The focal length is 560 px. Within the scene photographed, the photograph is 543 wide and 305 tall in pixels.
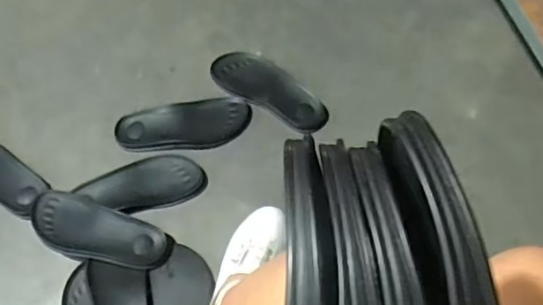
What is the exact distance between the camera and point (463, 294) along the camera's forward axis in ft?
0.630

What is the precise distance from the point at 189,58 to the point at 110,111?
0.580ft

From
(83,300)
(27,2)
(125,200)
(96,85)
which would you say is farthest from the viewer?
(27,2)

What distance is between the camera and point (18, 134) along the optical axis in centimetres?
100.6

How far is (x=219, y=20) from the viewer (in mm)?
1083

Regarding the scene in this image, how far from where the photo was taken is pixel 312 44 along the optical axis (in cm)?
106.8

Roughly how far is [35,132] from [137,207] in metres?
0.246

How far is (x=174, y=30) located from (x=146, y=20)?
0.070 metres

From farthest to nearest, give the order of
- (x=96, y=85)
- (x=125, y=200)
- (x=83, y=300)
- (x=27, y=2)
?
(x=27, y=2), (x=96, y=85), (x=125, y=200), (x=83, y=300)

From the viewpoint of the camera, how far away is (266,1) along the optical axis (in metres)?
1.098

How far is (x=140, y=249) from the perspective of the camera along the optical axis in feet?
2.804

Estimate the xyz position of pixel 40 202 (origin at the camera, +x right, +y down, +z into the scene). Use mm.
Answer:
(-370, 80, 891)

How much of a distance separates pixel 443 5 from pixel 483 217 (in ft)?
1.409

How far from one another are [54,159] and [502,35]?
852 mm

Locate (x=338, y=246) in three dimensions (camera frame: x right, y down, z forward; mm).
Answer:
(27, 38, 223)

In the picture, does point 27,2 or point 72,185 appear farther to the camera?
point 27,2

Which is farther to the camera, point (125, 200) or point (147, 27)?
point (147, 27)

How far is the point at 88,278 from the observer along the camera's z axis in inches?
32.96

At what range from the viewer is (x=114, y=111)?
1010 millimetres

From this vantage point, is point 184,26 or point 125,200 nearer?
point 125,200

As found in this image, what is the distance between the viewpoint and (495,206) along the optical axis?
0.890 metres

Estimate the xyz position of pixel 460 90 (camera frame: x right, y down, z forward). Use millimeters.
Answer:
(339, -111, 995)

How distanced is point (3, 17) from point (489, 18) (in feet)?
3.164
